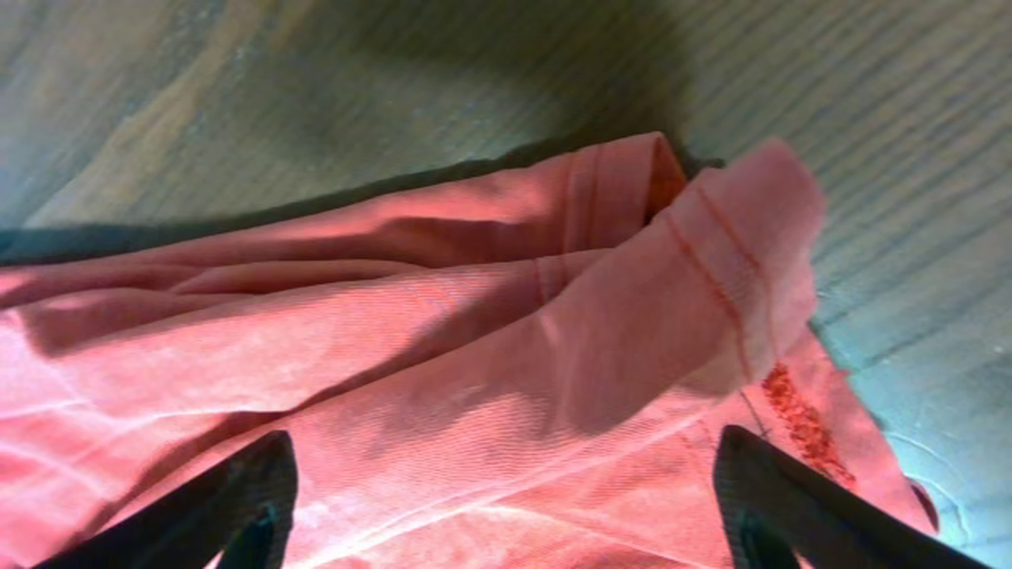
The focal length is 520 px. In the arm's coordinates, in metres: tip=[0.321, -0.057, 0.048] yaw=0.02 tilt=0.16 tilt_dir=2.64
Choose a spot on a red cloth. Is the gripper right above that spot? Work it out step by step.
Red cloth: at (503, 345)
Spot straight below the gripper: (519, 383)
Error right in the image ≈ -0.004 m
Error up in the image ≈ 0.008 m
Image right, in the arm's axes = (cos(yaw), sin(yaw)) = (cos(0.02), sin(0.02)) = (1.000, 0.020)
Image up, in the arm's axes = (-sin(yaw), cos(yaw)) = (-0.020, 1.000)
Move = error right × image right + error up × image up = -0.004 × (1.000, 0.020) + 0.008 × (-0.020, 1.000) = (-0.004, 0.008) m
Target = tip + move = (0.321, -0.057) + (-0.004, 0.008) = (0.317, -0.049) m
Length of the move = √((-0.004)² + 0.008²) = 0.009 m
Lined up (within 0.02 m)? 0.009 < 0.02, so yes
